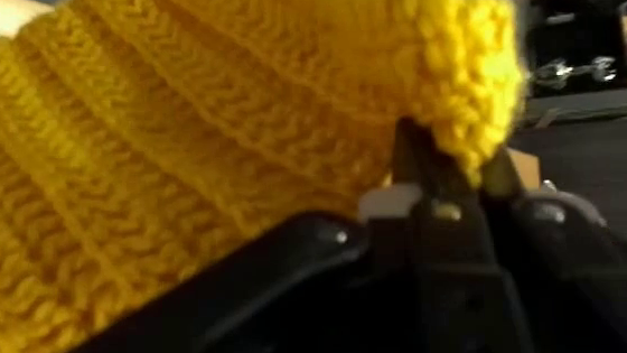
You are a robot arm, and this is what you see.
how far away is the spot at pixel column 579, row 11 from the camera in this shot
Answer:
Estimated at 4520 millimeters.
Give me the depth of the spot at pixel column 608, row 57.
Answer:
Looks like 4393 millimeters.
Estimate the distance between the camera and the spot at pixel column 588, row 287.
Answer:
I'd estimate 103 millimeters.
